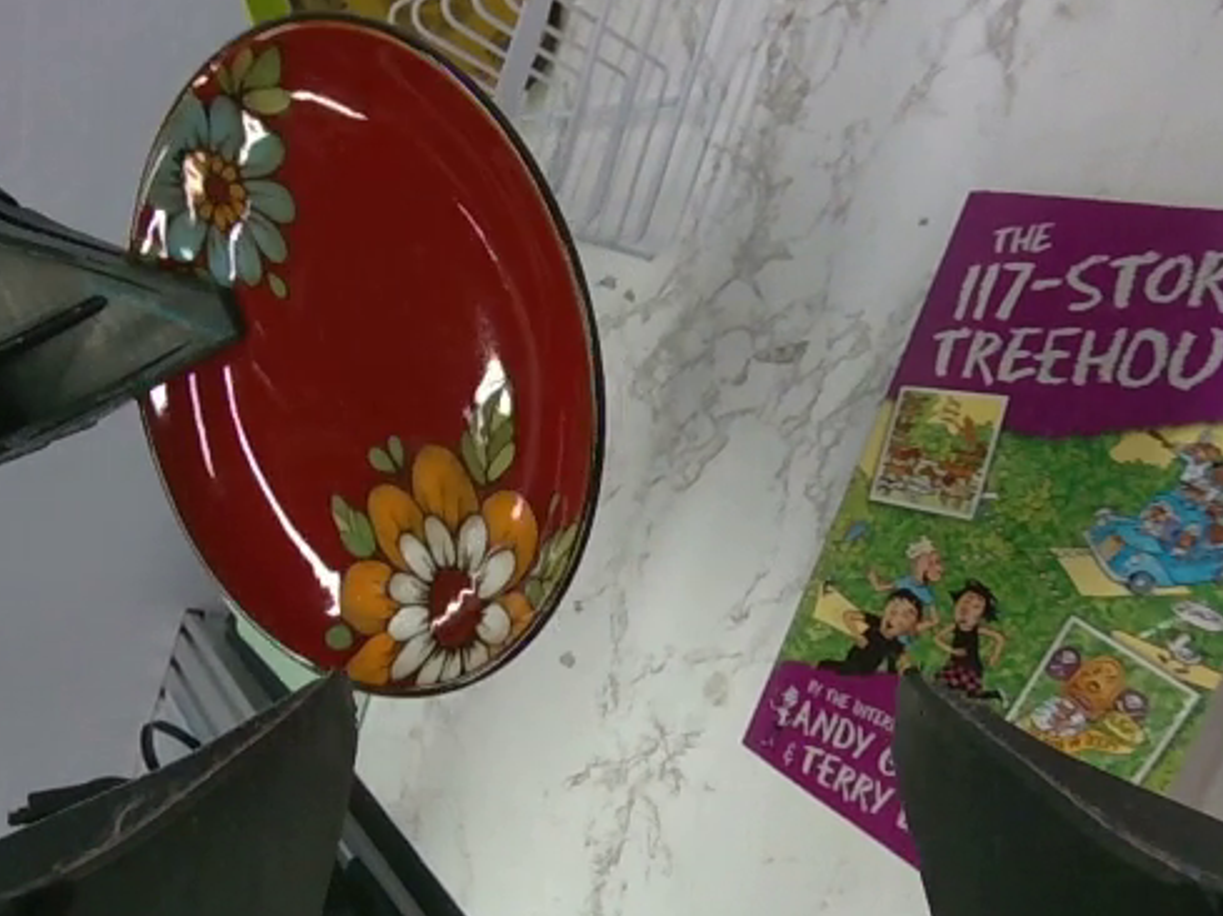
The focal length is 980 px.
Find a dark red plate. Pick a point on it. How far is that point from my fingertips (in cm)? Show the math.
Where the fingertips would meet: at (623, 699), depth: about 14.9 cm
Dark red plate: at (381, 466), depth: about 24.9 cm
Forward = object depth - fingertip depth = 24.9 - 14.9 = 10.0 cm
Right of the fingertips: about -6.3 cm
Down from the fingertips: about -4.5 cm
Total distance = sqrt(forward^2 + right^2 + down^2) = sqrt(10.0^2 + (-6.3)^2 + (-4.5)^2) = 12.6 cm
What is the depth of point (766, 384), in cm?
39.0
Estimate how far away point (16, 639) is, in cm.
74.6
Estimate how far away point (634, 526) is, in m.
0.43
